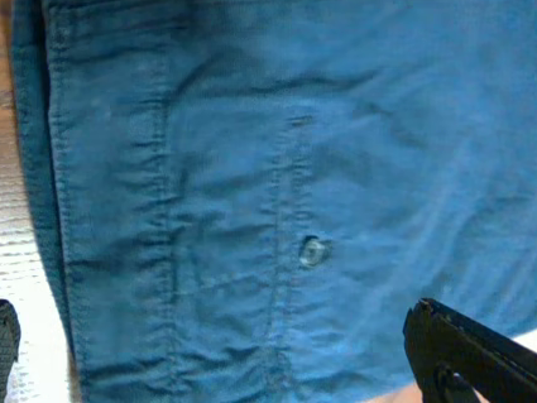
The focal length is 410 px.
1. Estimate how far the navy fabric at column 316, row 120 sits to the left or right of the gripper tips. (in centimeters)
Right: 5.1 centimeters.
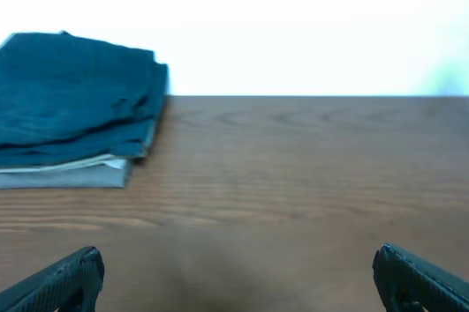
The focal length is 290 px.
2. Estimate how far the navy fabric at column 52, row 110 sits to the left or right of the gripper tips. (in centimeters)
Left: 25.2 centimeters.
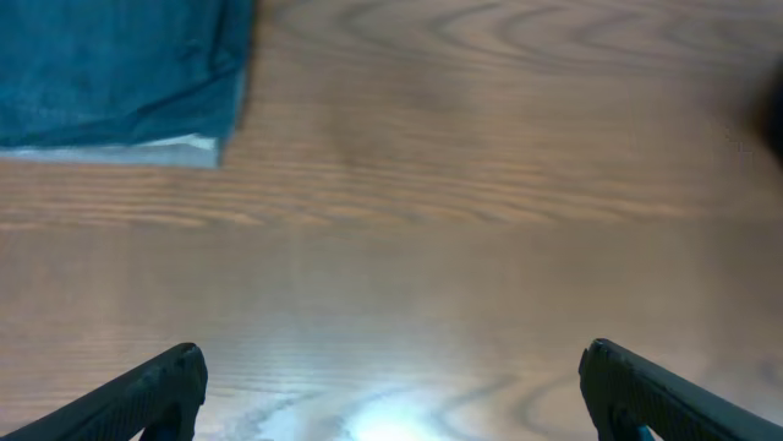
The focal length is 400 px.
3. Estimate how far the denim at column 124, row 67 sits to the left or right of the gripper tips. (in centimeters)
Left: 25.6 centimeters.
